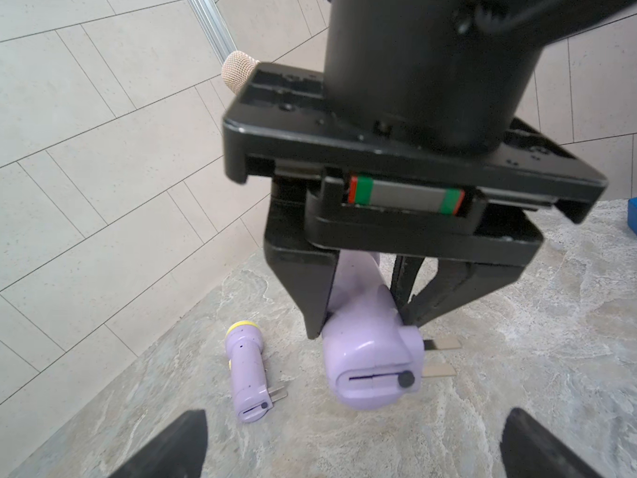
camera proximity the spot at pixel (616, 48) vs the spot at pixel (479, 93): The spot at pixel (479, 93).
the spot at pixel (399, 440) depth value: 24.5 cm.
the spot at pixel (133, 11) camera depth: 59.4 cm.
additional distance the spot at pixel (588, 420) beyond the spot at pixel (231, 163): 11.0 cm.
